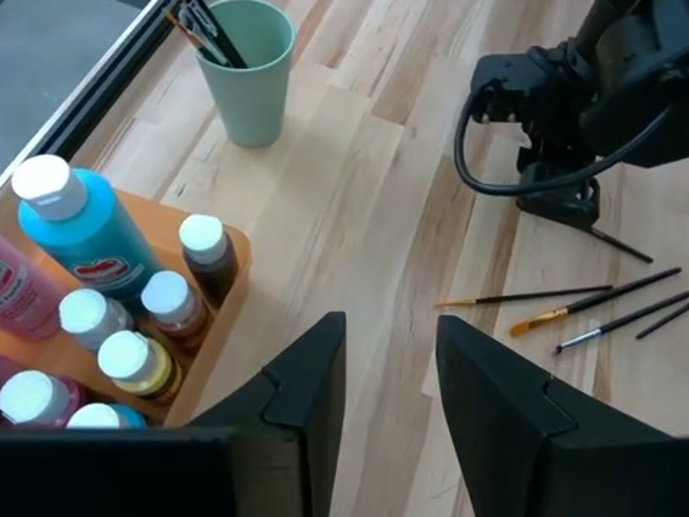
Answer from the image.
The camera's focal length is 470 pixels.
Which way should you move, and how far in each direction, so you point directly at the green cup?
Shift it 9.3 centimeters to the left and 6.0 centimeters up.
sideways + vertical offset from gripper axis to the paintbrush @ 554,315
The sideways and vertical offset from the gripper's axis to the paintbrush @ 554,315 is 16.2 centimeters to the right and 12.1 centimeters down.
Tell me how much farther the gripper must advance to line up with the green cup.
About 29.7 centimeters along the axis.
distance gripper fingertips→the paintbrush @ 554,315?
The fingertips are 32.9 centimeters from the paintbrush @ 554,315.
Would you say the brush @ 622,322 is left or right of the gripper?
Right.
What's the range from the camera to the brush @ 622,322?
It's roughly 39.9 centimeters from the lens.
